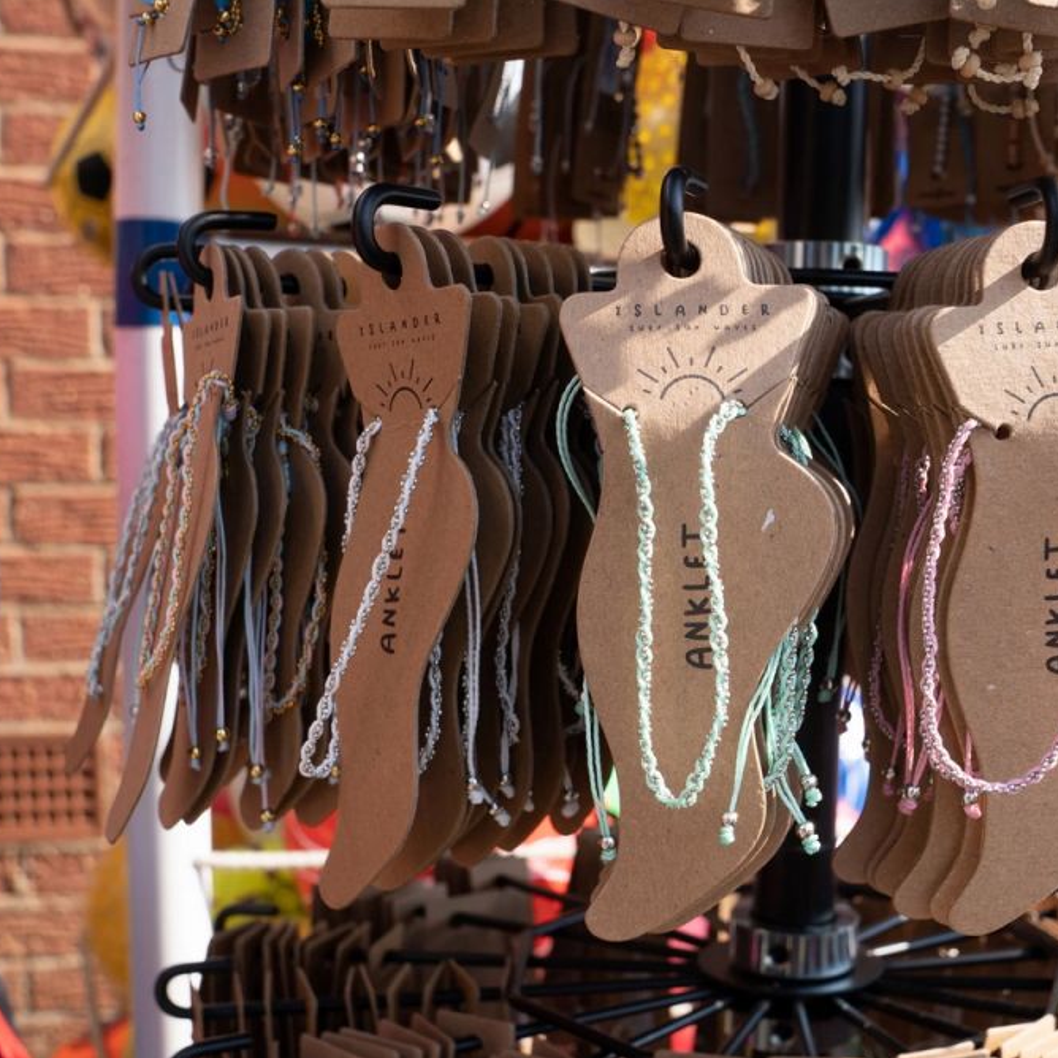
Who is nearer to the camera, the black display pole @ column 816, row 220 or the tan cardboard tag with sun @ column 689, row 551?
the tan cardboard tag with sun
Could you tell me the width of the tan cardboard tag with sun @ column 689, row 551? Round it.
2 inches
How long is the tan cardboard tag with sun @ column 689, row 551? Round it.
6 inches
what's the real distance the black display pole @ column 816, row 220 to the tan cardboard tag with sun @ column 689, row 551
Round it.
8 inches
